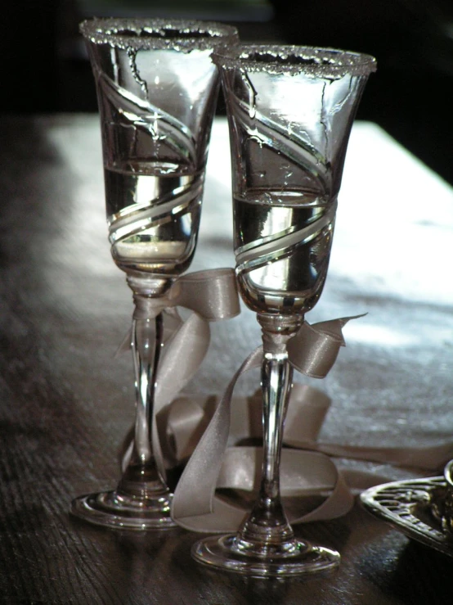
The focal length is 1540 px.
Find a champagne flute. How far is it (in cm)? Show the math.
Position in the image: (282, 250)
Opposite edges: (262, 573), (294, 49)
Apparent size = √((294 − 262)² + (573 − 49)²) = 525 px
Actual size ≈ 21.5 cm
Depth = focal length × actual size ÷ apparent size = 1540 × 21.5 ÷ 525 = 63.1 cm
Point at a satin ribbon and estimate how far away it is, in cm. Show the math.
Position in the image: (183, 336)
Opposite edges: (124, 465), (208, 270)
Apparent size = √((208 − 124)² + (465 − 270)²) = 212 px
Actual size ≈ 10.0 cm
Depth = focal length × actual size ÷ apparent size = 1540 × 10.0 ÷ 212 = 72.6 cm
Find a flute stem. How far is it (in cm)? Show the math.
Position in the image: (274, 416)
Opposite edges: (264, 548), (279, 316)
Apparent size = √((279 − 264)² + (548 − 316)²) = 232 px
Actual size ≈ 9.9 cm
Depth = focal length × actual size ÷ apparent size = 1540 × 9.9 ÷ 232 = 65.7 cm
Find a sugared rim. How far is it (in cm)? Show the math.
Position in the image: (294, 60)
Opposite edges: (213, 56), (376, 64)
Apparent size = √((376 − 213)² + (64 − 56)²) = 163 px
Actual size ≈ 6.7 cm
Depth = focal length × actual size ÷ apparent size = 1540 × 6.7 ÷ 163 = 63.3 cm
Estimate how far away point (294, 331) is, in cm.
64.9
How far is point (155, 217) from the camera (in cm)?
68.5
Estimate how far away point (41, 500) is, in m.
0.700
